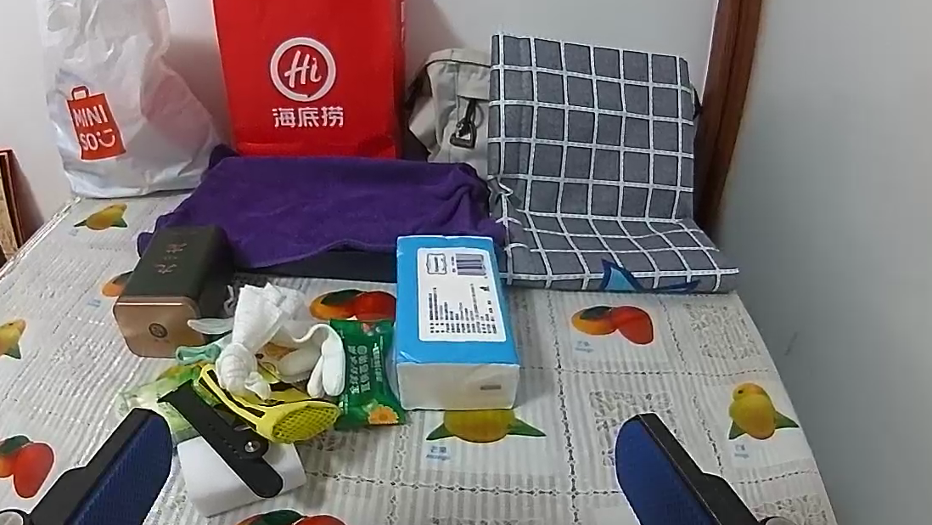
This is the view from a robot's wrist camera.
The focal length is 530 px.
- Find the distance between the grey bag at 451,87 and the blue tissue pack at 457,359. Answer in cm. Answer in JSON.
- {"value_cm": 40.0}
- What's the minimum gripper opening that fits around the blue tissue pack at 457,359 in cm? Answer in JSON.
- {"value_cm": 8.7}
